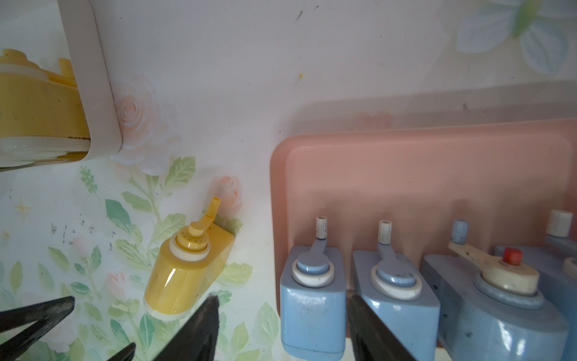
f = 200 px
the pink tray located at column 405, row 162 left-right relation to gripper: right
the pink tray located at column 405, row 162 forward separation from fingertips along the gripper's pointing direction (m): 0.126
